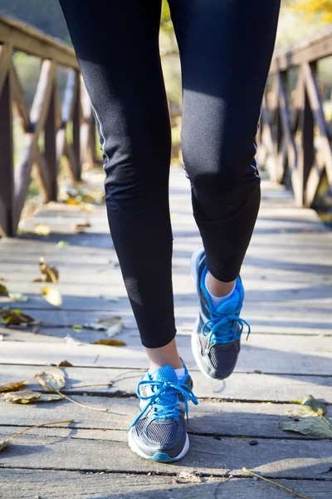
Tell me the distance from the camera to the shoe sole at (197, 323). about 1.81 meters
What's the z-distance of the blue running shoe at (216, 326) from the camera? about 1.74 meters
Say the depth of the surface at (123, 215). about 1.58 meters
